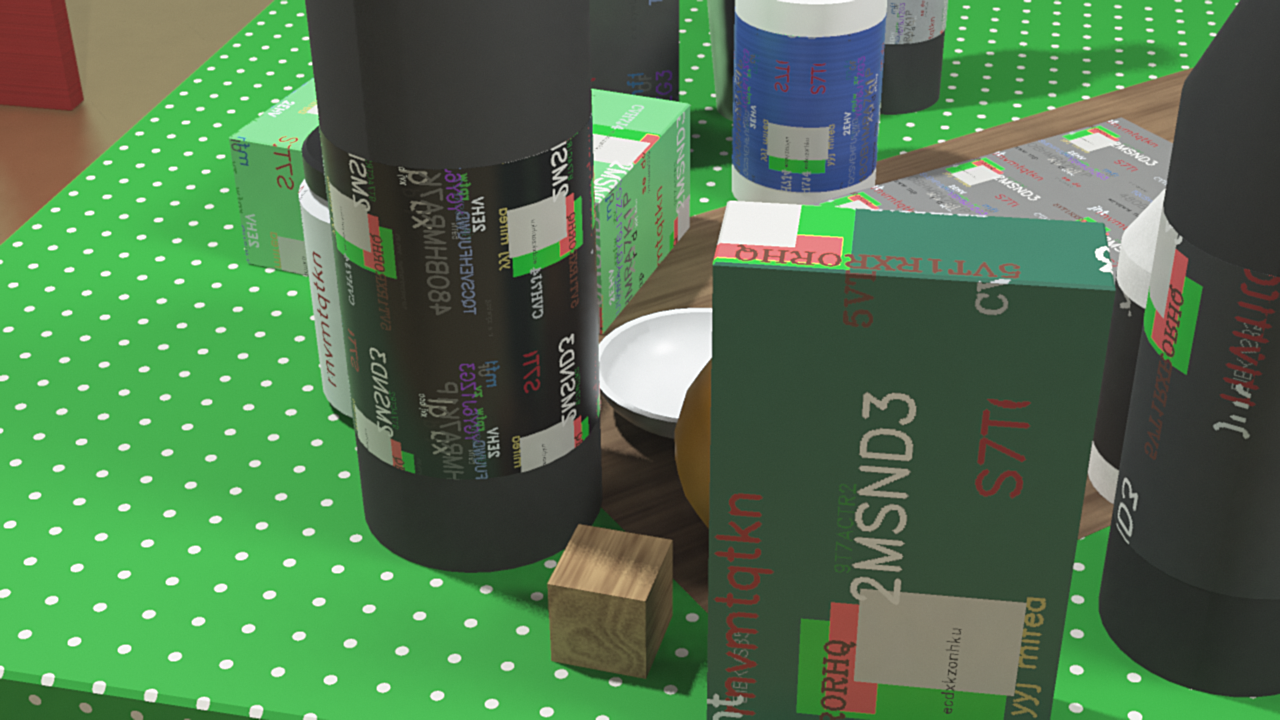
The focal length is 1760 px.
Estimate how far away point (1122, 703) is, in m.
0.554
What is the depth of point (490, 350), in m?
0.565
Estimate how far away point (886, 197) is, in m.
0.810
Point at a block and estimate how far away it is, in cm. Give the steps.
Location: (610, 600)
Endpoints: (598, 669), (621, 531)
Span in pixels = sqrt((621 - 598)^2 + (669 - 531)^2) = 140 px
Physical span ≈ 4.5 cm
Depth = focal length * physical span / span in pixels = 1760 * 4.5 / 140 = 56.6 cm
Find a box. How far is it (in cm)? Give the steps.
Location: (897, 459)
Endpoints: (710, 460), (1088, 465)
Span in pixels = sqrt((1088 - 710)^2 + (465 - 460)^2) = 378 px
Physical span ≈ 10.1 cm
Depth = focal length * physical span / span in pixels = 1760 * 10.1 / 378 = 47.0 cm
